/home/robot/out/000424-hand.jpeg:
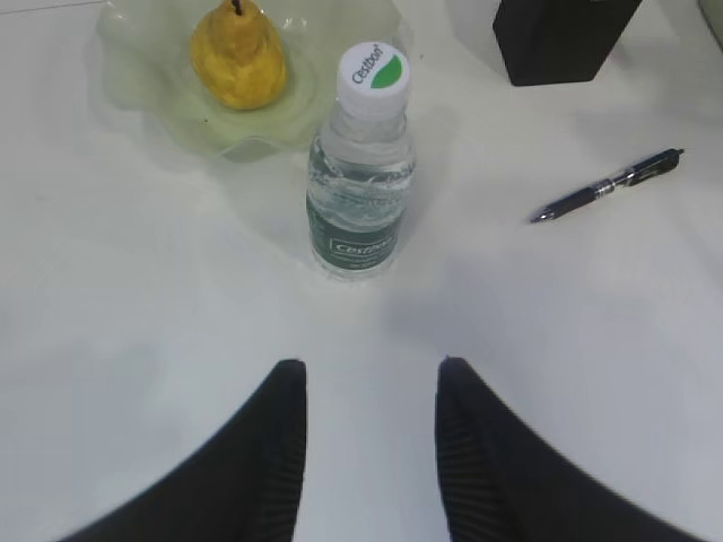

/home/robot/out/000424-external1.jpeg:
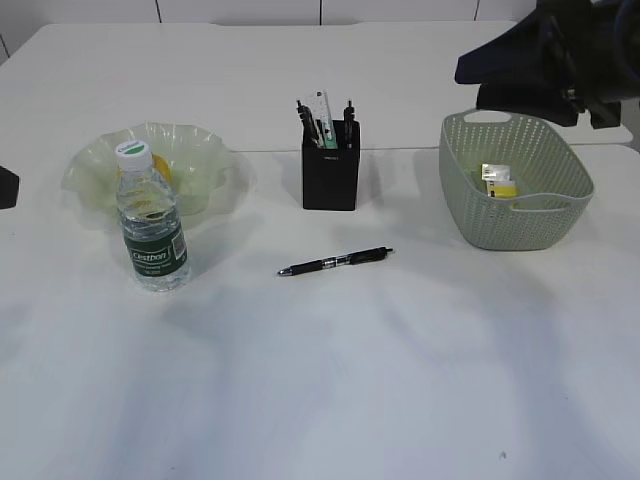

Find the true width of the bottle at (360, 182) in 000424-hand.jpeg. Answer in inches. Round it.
2
